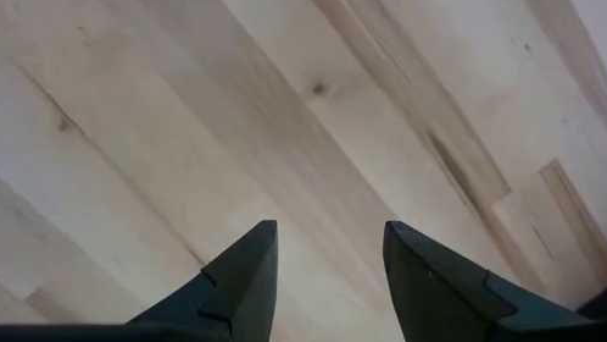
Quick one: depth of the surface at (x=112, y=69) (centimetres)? 18.0
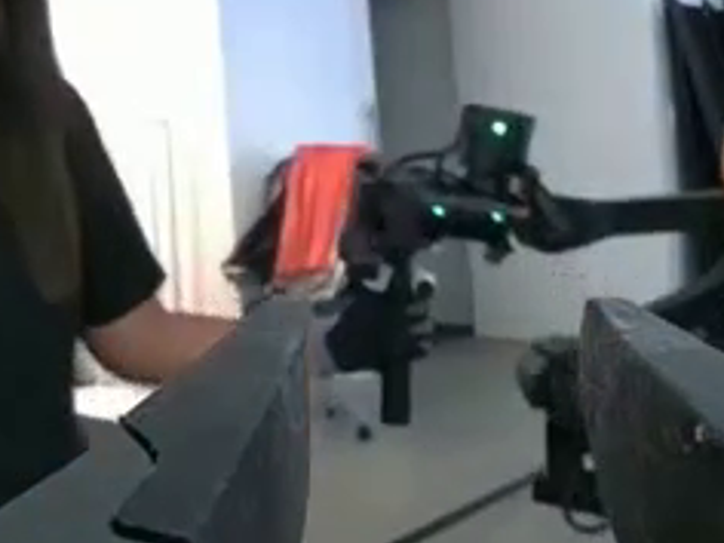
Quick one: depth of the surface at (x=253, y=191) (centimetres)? 520.6
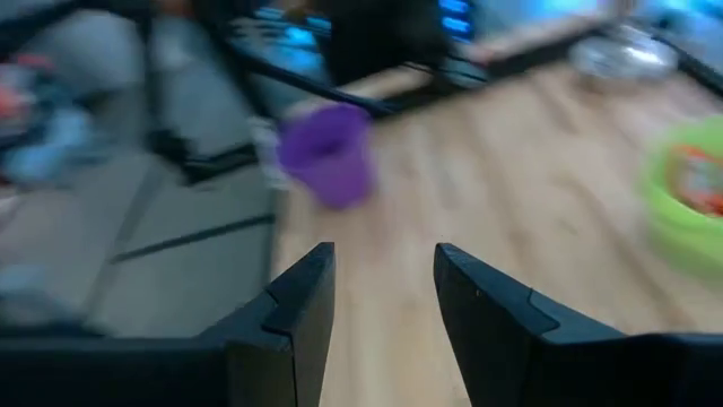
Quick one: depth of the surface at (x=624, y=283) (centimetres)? 42.1
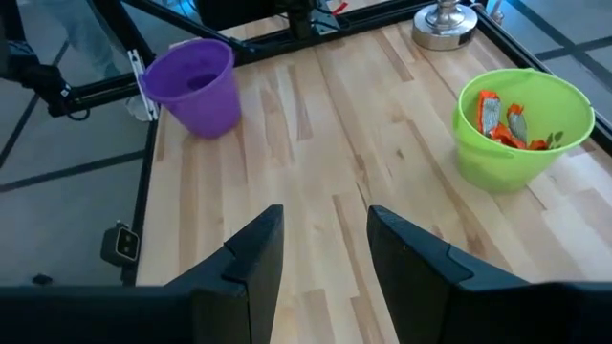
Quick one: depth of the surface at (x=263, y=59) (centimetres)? 73.8
